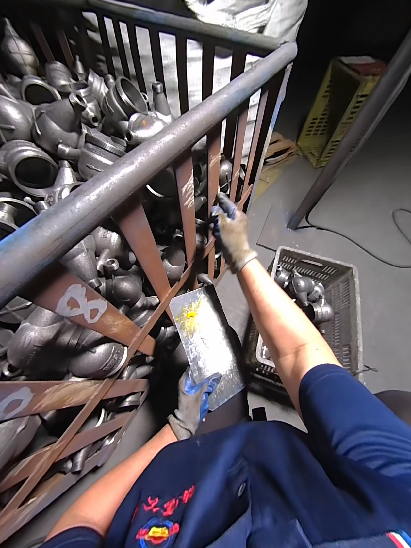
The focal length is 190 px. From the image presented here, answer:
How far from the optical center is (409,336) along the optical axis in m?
0.89

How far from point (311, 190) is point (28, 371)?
1130 millimetres

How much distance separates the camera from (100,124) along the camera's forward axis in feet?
1.64

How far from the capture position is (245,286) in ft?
1.14

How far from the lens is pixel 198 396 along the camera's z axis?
1.153ft

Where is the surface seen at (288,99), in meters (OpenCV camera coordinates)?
(0.882, -1.856, 2.027)

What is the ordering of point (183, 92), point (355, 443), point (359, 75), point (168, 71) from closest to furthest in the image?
point (355, 443)
point (183, 92)
point (168, 71)
point (359, 75)

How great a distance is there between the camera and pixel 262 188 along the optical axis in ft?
4.57

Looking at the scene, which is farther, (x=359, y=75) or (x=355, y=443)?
(x=359, y=75)

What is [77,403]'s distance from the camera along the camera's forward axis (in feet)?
1.00

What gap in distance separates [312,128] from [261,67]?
5.329ft

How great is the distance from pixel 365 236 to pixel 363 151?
739 millimetres

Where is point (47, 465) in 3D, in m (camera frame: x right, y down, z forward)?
(-0.254, 0.307, 0.305)

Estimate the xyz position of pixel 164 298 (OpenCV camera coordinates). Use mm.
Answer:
(-92, 55, 431)

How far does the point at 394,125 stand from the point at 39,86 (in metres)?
1.87

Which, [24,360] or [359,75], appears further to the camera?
[359,75]

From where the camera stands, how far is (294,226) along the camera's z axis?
1.11 meters

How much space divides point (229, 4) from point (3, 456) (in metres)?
1.19

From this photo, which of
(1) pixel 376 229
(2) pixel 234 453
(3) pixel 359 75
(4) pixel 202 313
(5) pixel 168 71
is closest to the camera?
(2) pixel 234 453

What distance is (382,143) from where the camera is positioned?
132.9 cm

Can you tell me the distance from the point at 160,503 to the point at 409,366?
1114 millimetres

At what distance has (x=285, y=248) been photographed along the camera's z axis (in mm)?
799

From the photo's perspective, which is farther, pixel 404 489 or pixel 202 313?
pixel 202 313
